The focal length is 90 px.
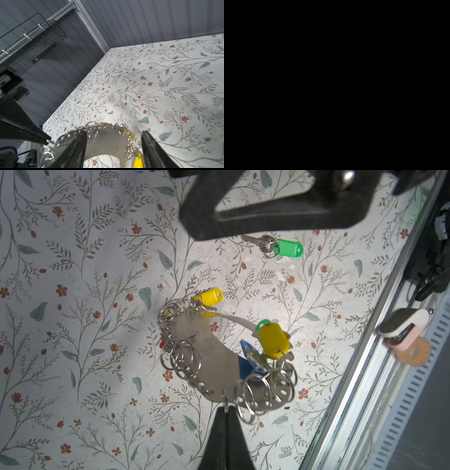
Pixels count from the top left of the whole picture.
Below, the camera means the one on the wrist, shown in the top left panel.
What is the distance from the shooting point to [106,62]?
66.4 centimetres

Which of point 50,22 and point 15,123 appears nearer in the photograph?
point 15,123

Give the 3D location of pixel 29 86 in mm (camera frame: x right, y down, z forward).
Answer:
(-505, 13, 591)

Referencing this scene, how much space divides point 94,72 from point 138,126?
49.1 centimetres

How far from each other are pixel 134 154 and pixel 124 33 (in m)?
0.591

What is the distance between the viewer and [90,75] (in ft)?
2.229

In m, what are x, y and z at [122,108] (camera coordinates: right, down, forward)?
(0.038, 0.081, 0.339)

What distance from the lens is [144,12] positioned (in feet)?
1.404

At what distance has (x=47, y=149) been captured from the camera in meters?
0.147

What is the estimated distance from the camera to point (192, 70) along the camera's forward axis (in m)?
0.277

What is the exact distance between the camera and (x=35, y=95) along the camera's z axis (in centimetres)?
61.5

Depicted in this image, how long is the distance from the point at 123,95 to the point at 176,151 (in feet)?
0.727

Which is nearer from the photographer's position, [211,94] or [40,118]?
[211,94]

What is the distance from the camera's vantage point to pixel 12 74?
0.436ft

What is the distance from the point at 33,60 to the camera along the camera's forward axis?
0.469 meters

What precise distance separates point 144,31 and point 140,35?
0.037 m

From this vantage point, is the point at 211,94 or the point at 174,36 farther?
the point at 174,36
